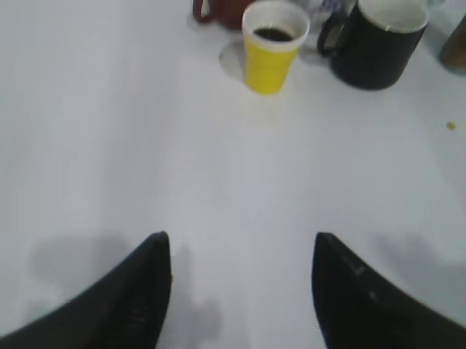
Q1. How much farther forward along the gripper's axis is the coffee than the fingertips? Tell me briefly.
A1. 33.3 cm or so.

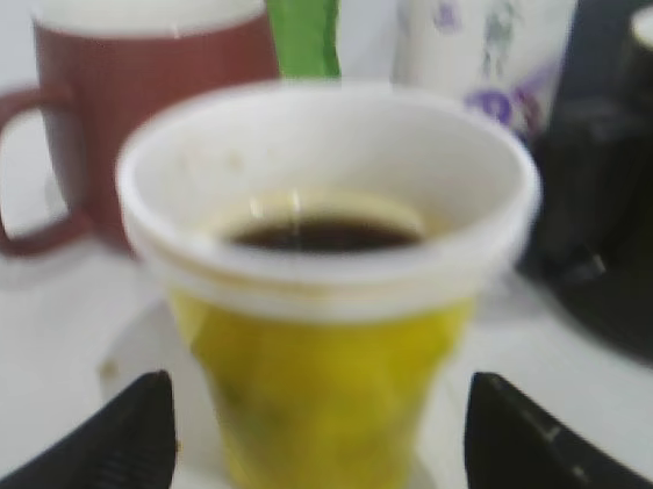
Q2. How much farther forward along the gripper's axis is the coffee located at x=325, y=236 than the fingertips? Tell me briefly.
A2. 2.3 cm or so.

